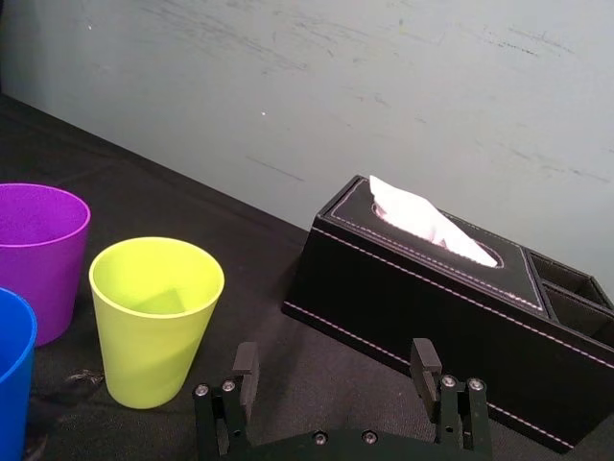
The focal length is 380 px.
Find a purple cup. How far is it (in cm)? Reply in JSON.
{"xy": [43, 218], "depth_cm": 23.2}
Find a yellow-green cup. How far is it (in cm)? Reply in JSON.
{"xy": [156, 285], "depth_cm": 22.5}
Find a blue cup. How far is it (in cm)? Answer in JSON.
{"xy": [17, 321], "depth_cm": 15.3}
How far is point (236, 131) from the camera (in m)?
0.711
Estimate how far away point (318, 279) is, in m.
0.292
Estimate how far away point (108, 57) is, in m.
0.742
